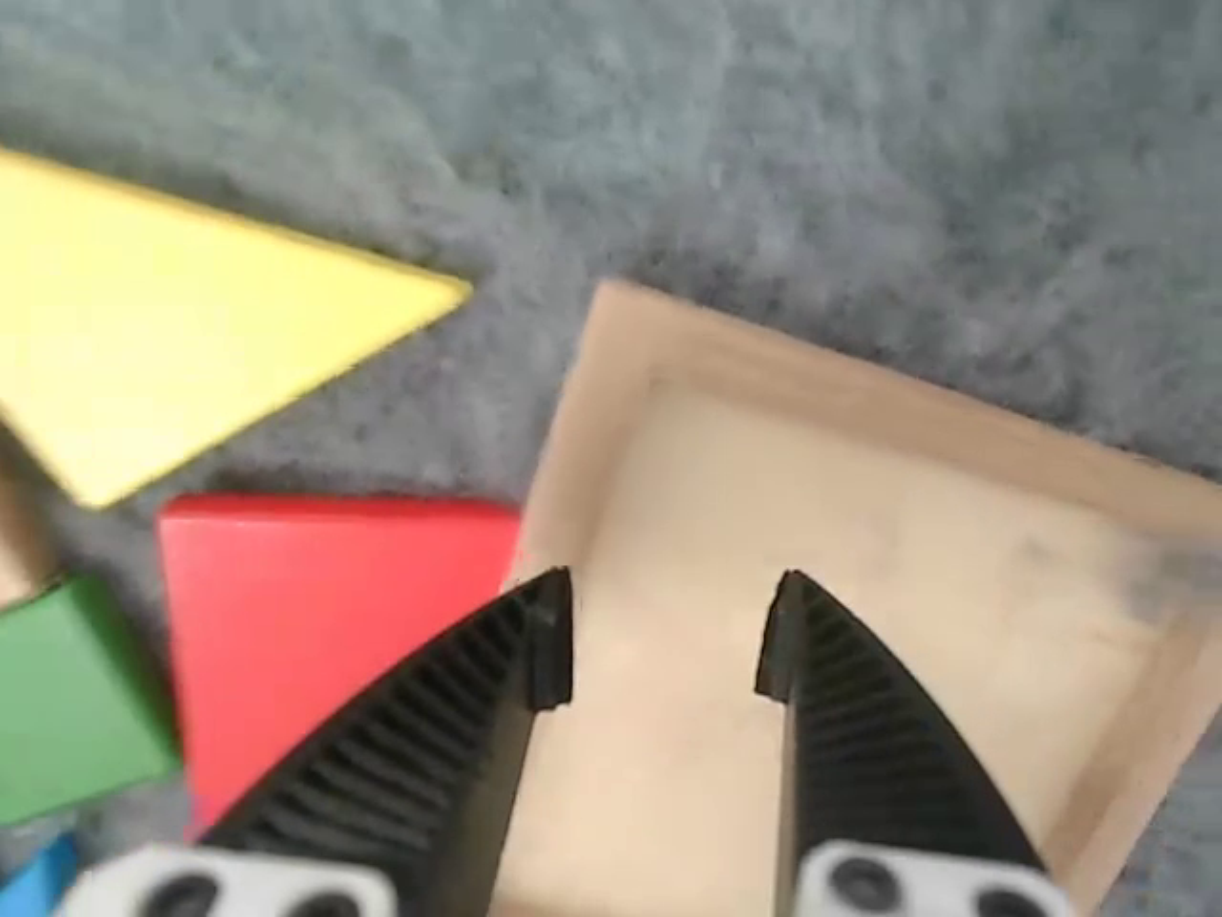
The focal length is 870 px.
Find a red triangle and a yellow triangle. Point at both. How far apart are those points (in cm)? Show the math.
Red triangle: pixel (302, 597), depth ≈ 13.7 cm
Yellow triangle: pixel (163, 319), depth ≈ 12.9 cm
Offset across the image ≈ 4.6 cm
Depth offset = 13.7 - 12.9 = 0.8 cm
Distance = sqrt(offset across the image^2 + depth offset^2) = sqrt(4.6^2 + 0.8^2) = 4.7 cm
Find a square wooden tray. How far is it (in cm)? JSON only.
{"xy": [1033, 564], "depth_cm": 14.6}
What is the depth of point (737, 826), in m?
0.160
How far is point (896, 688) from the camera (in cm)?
9.9
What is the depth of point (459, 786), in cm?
8.7
